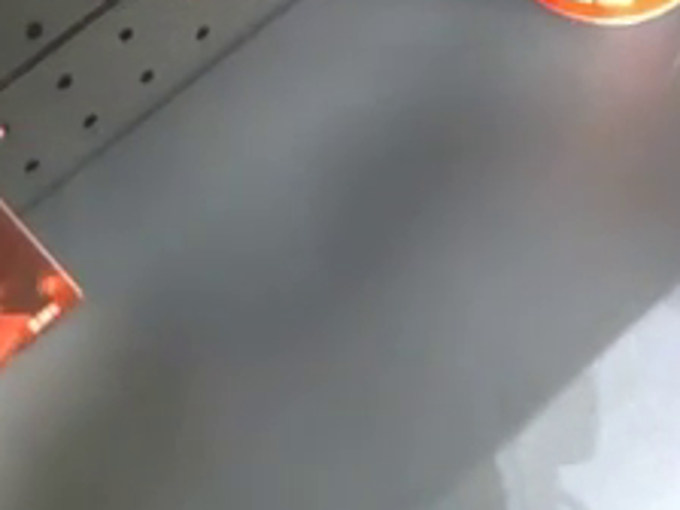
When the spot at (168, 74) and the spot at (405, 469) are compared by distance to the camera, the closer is the spot at (405, 469).
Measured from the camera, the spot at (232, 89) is thirty-five centimetres away.
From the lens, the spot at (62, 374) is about thirty-one centimetres away.
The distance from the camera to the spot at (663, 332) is thirty centimetres.
